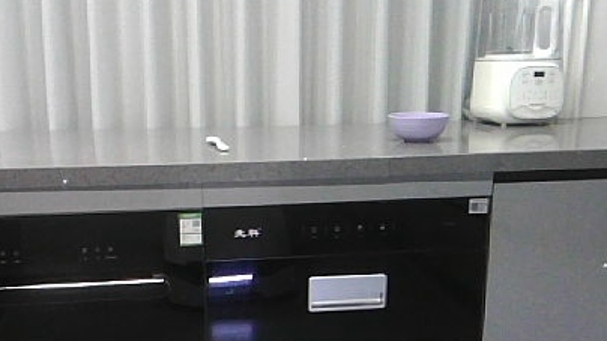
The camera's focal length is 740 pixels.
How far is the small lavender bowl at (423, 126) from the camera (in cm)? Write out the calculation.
Real size ≈ 11.8 cm
Edge pixels: (389, 126), (445, 126)
Size in pixels = 445 − 389 = 56 px
Depth = focal length × real size ÷ size in pixels = 740 × 11.8 ÷ 56 = 155.9 cm
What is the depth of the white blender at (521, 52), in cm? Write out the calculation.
Real size ≈ 22.4 cm
Edge pixels: (474, 51), (562, 53)
Size in pixels = √((562 − 474)² + (53 − 51)²) = 88 px
Depth = focal length × real size ÷ size in pixels = 740 × 22.4 ÷ 88 = 188.4 cm
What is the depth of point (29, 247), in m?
1.407
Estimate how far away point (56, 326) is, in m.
1.445
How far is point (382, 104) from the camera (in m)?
2.059
